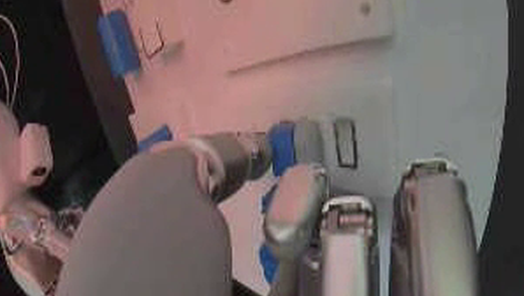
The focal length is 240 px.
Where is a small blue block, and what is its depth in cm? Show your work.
Location: (115, 34)
Endpoints: (110, 13), (126, 73)
Span in the image = √((126 - 110)² + (73 - 13)²) = 62 px
Real span ≈ 5.4 cm
Distance = focal length · real span / span in the image = 240 · 5.4 / 62 = 20.9 cm
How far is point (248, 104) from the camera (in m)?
0.15
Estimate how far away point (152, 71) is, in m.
0.21
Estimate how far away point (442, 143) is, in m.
0.09
